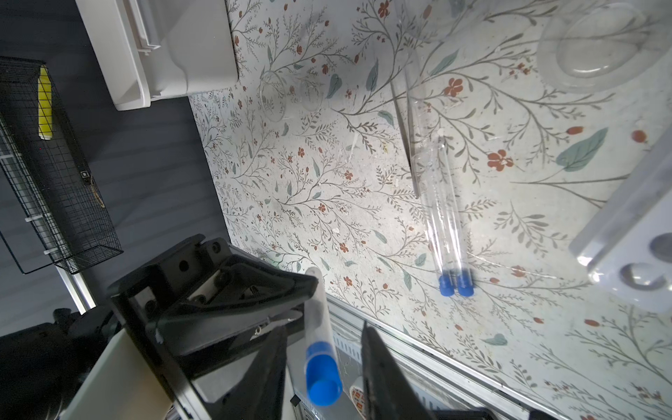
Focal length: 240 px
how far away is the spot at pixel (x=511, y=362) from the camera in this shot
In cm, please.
26.1

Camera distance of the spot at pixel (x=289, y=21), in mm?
334

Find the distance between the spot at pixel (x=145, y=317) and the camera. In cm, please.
13.0

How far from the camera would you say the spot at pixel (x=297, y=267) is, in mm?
538

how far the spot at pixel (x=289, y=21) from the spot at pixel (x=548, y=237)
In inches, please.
15.2

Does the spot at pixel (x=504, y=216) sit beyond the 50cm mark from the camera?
no

